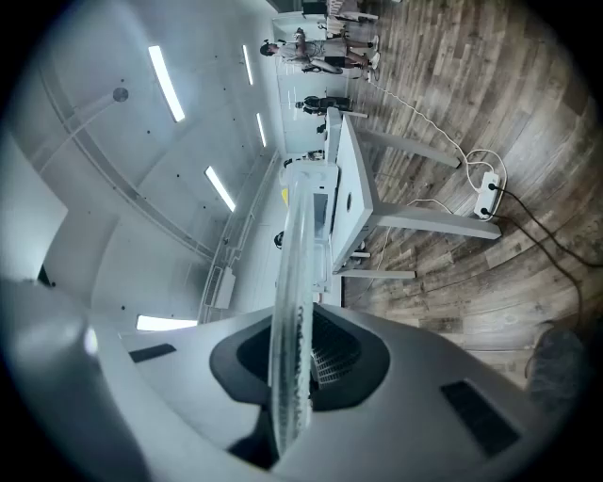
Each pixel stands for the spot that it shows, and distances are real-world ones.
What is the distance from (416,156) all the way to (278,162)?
19.237 feet

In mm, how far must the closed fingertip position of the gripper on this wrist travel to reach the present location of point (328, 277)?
518

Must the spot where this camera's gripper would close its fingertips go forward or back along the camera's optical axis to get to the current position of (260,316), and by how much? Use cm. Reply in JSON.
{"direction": "back", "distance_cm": 2.9}

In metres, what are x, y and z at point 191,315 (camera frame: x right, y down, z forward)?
(-2.621, 1.842, 2.543)

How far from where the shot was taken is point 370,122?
176.9cm

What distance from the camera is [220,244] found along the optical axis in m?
3.098

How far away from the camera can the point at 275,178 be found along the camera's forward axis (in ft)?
17.466

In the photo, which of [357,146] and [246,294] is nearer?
[357,146]

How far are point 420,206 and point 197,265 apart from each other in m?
3.990

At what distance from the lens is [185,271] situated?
2.461 metres

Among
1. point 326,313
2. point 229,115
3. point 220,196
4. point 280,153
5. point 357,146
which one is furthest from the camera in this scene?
point 280,153

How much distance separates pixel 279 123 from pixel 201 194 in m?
3.630

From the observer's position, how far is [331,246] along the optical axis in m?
0.795

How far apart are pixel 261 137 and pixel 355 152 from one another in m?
5.859

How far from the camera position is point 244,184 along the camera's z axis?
430.8 centimetres

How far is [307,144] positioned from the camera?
190.15 inches

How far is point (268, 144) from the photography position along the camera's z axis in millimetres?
5010

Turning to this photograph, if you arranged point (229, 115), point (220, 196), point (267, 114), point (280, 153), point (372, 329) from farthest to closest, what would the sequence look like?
point (280, 153)
point (267, 114)
point (229, 115)
point (220, 196)
point (372, 329)

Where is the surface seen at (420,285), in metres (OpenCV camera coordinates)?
(0.870, 0.367, 0.861)

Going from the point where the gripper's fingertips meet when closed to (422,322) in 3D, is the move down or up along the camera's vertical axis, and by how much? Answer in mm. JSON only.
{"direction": "down", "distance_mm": 560}

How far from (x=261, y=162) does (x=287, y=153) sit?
1.138 m

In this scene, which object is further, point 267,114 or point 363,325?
point 267,114

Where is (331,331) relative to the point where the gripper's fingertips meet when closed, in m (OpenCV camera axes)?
(0.023, 0.006, -0.029)

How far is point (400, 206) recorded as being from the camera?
1.143 feet

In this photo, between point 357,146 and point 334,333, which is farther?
point 357,146

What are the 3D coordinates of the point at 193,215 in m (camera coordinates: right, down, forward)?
(-2.554, -0.501, 2.777)

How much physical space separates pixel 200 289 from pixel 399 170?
433.1cm
